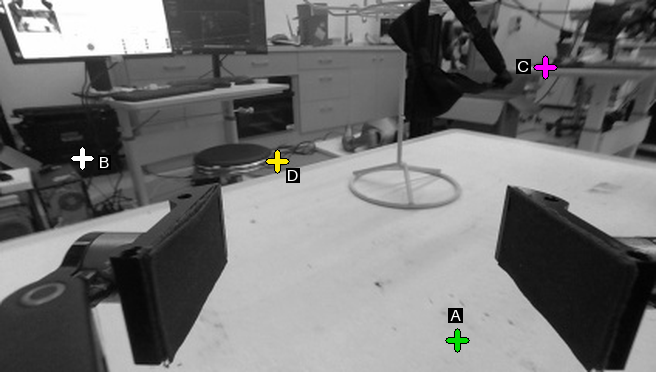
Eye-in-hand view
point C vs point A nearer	point A
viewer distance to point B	2.3 meters
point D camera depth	2.7 meters
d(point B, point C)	3.0 meters
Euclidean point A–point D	2.6 meters
